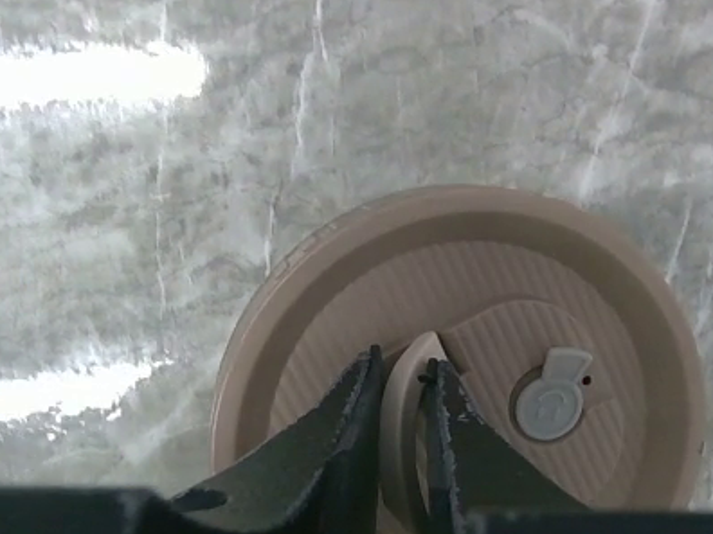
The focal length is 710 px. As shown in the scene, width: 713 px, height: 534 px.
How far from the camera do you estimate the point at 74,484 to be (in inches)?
6.36

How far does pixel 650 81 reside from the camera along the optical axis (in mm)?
170

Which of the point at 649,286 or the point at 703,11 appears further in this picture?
the point at 703,11

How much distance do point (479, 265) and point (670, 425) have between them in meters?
0.056

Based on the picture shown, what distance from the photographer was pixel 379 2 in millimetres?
159

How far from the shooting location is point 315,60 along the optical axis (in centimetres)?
15.9

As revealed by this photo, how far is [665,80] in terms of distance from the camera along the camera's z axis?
0.558 feet

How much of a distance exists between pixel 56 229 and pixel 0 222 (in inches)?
0.42

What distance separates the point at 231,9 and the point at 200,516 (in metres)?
0.117

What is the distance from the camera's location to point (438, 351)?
13.8 cm

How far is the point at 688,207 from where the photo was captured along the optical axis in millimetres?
175

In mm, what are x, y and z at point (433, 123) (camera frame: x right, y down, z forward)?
(18, -33, 164)

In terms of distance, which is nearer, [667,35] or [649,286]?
[649,286]

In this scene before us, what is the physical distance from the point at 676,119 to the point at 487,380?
0.087 metres

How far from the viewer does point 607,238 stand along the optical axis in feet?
0.448

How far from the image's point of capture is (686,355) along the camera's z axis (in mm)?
142

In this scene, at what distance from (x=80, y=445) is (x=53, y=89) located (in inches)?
3.00

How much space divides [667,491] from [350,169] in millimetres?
100

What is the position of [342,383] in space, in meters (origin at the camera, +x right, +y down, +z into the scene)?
(-0.002, 0.021, 0.126)

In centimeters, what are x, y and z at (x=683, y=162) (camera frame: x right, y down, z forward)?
(8.4, -2.7, 17.3)
